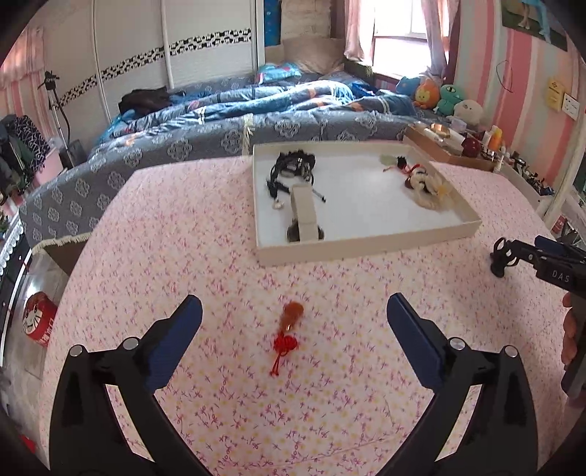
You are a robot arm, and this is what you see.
depth from camera for the red knotted tassel Answer: 19.1 centimetres
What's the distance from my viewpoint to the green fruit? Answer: I'd need a view that shows the green fruit, and this one doesn't.
Locate a white tray and estimate the distance from the camera (cm). Answer: (366, 245), 23.7 centimetres
